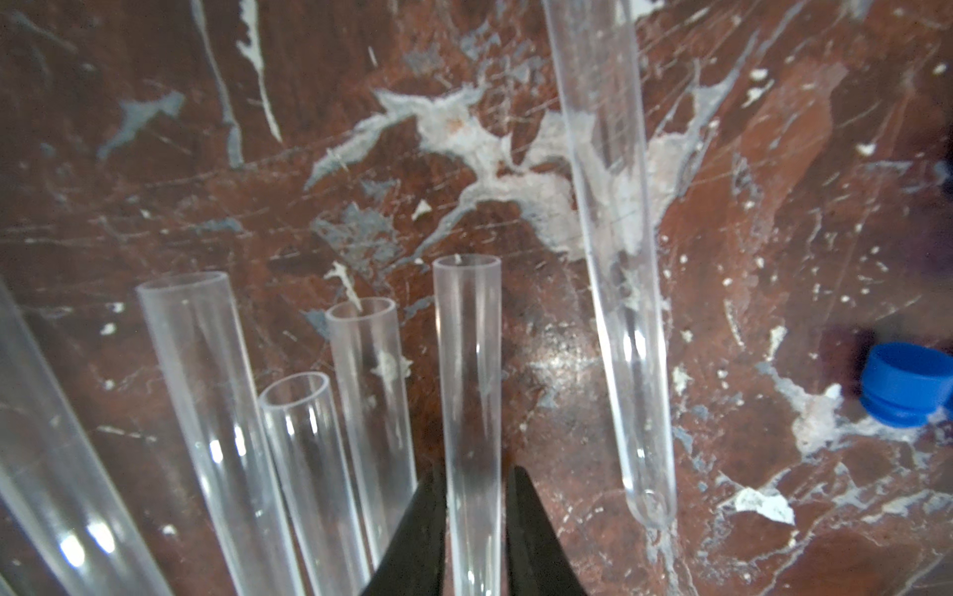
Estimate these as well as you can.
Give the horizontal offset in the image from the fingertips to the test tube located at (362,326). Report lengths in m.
left by 0.028
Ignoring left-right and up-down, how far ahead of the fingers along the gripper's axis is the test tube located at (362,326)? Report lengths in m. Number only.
0.008
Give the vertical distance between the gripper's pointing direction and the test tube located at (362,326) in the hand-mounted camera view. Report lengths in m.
up by 0.045
